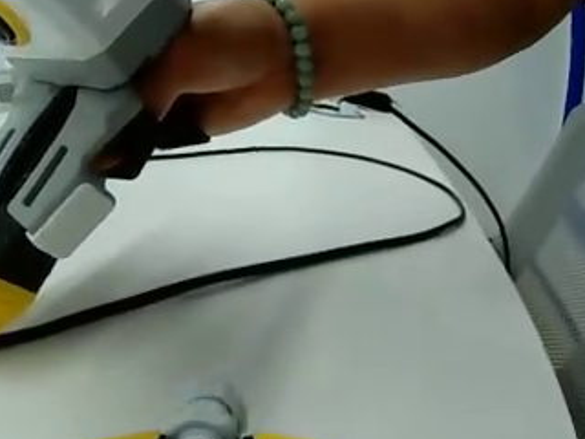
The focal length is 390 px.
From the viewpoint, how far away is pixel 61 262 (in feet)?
0.702

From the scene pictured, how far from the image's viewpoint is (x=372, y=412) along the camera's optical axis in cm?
14.7

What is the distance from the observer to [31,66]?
132 millimetres

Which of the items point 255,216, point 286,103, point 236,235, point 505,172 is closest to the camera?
point 286,103

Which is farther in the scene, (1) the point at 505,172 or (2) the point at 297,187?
(1) the point at 505,172

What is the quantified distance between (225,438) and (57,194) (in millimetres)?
105

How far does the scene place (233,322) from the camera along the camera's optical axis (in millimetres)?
189

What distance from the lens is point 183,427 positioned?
106 mm

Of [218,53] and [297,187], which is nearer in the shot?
[218,53]

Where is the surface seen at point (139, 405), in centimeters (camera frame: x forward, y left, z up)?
(12.9, 5.7, -7.2)

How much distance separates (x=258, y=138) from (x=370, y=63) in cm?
45.0

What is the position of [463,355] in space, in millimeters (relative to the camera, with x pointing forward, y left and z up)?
(189, -97, -70)

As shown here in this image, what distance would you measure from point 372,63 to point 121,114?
13.2cm

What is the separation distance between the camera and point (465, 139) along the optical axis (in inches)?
83.20

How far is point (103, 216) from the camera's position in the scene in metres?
0.138

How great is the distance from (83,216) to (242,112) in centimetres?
9.8

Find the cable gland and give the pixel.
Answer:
(205, 419)

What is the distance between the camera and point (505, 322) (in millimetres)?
222
